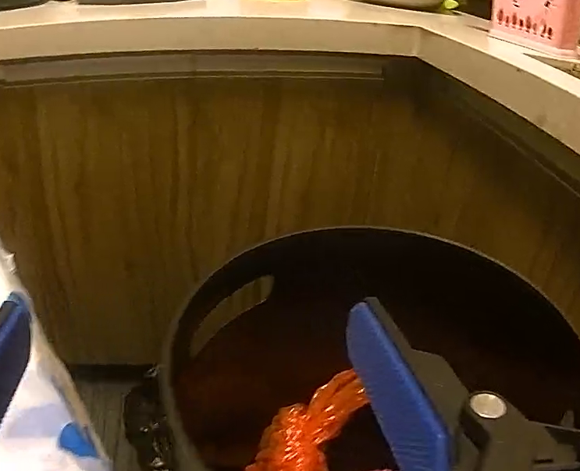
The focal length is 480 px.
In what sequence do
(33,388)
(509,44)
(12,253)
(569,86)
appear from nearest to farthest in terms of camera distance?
(33,388) → (569,86) → (509,44) → (12,253)

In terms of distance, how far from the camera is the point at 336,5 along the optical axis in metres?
0.83

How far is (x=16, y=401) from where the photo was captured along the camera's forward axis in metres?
0.26

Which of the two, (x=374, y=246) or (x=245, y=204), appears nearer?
(x=374, y=246)

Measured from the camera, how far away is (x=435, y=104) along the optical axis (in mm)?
696

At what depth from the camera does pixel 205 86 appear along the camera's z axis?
26.65 inches

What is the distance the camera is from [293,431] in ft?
1.18

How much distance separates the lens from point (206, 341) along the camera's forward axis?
0.28 m

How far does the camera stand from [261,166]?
0.76 metres

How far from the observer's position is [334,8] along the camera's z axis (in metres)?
0.80

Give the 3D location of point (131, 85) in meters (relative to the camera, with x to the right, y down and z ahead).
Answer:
(-0.227, -0.219, 0.651)

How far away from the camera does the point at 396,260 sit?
326mm

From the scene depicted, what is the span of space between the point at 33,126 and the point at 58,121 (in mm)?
43

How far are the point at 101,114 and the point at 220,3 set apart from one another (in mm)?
291

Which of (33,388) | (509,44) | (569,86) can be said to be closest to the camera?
(33,388)

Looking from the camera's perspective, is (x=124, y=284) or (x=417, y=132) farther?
(x=124, y=284)

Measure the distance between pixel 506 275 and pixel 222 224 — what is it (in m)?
0.58

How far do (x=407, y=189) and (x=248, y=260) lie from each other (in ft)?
1.89

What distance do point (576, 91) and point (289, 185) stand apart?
0.49m

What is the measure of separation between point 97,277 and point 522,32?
0.83 metres

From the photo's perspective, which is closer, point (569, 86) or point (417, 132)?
point (569, 86)

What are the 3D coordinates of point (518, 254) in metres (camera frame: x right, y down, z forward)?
(0.269, 0.027, 0.520)

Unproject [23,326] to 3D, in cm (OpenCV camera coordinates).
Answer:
(-6.1, 2.3, 9.9)
